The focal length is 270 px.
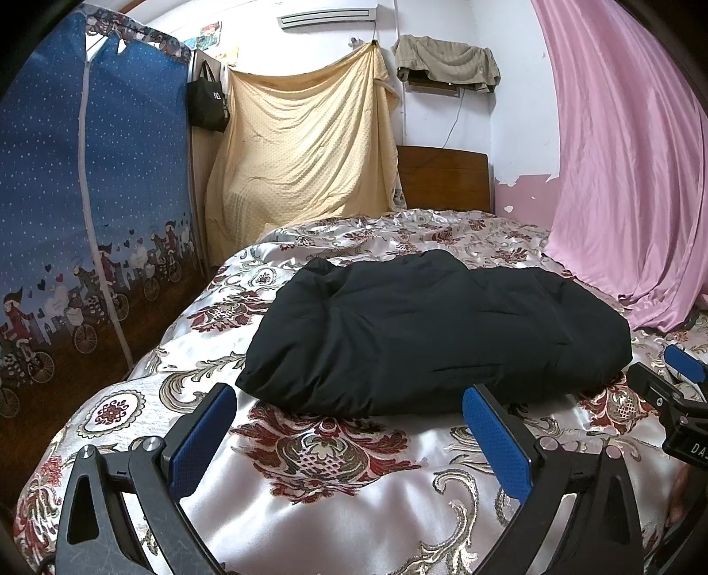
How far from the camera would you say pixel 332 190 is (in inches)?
55.09

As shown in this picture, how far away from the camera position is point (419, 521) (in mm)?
108

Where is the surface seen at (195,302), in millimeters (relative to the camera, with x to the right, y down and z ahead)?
(-329, -13, 518)

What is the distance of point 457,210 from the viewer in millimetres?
1797

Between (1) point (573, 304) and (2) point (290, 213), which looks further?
(2) point (290, 213)

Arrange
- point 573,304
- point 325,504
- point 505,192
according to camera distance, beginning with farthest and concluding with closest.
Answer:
point 505,192
point 573,304
point 325,504

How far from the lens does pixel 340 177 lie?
55.82 inches

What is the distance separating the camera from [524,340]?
0.239m

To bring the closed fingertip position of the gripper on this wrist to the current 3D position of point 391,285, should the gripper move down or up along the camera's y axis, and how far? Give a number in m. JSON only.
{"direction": "up", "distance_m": 0.061}

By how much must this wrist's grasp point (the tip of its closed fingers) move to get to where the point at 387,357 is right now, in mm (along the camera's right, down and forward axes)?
(35, 11, 117)

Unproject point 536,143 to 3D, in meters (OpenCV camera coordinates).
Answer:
(1.108, -0.976, 1.109)

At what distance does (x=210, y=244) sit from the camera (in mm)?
1401

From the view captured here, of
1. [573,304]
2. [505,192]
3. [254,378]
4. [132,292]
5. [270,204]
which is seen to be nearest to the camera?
[254,378]

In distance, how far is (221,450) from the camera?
0.490 ft

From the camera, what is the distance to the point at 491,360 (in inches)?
9.03

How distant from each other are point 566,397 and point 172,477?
1.263 feet

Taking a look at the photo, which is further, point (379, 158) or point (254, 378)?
point (379, 158)

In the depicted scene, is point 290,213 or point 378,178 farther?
point 378,178

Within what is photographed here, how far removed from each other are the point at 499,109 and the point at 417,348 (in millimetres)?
2169

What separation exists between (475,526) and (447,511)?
2.0cm

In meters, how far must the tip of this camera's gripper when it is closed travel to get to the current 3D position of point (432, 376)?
0.124

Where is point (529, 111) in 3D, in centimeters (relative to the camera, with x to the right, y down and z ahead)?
(109.9, -120.5, 106.3)

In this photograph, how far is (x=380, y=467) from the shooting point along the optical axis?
7.67 inches

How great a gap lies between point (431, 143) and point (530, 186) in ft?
2.621

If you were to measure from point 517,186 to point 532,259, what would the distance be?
1.080 m

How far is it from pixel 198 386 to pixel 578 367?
16.54 inches

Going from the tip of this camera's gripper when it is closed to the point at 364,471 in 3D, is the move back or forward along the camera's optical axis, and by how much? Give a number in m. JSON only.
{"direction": "forward", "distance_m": 0.059}
